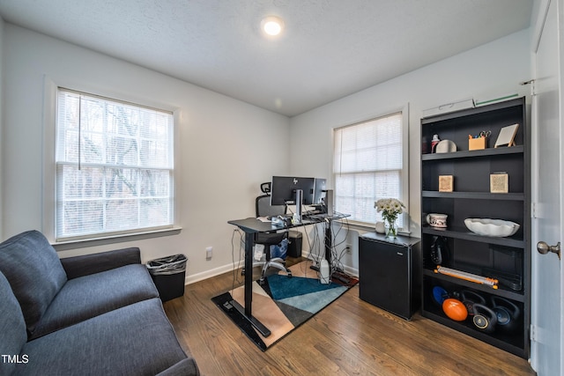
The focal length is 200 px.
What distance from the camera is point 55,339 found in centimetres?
108

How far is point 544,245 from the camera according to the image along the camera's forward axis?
984 millimetres

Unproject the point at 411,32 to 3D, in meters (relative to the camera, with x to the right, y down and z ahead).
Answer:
(1.15, -1.38, 1.79)

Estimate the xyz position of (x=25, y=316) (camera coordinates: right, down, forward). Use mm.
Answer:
(-1489, 748, 1176)

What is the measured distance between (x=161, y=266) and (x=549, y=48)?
3466 mm

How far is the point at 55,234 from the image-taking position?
1911 mm

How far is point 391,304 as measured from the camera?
2.07 metres

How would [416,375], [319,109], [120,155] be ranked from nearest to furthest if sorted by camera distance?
[416,375]
[120,155]
[319,109]

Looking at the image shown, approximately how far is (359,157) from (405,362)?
2.31m

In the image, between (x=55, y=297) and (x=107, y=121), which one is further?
(x=107, y=121)

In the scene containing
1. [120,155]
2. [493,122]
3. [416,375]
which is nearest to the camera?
[416,375]

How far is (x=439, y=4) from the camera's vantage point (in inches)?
60.0

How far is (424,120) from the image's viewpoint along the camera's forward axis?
2.03 metres

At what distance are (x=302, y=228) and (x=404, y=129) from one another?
2269 mm

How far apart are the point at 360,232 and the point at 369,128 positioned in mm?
1481

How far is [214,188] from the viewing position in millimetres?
2939

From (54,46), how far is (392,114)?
3650mm

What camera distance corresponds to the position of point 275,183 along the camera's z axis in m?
2.22

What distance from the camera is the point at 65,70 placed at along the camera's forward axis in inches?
76.5

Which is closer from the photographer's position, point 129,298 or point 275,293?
point 129,298

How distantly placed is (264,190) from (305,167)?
2.87 feet

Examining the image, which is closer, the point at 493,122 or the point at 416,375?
the point at 416,375

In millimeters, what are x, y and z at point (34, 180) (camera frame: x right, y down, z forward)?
(-2225, -63, 1819)
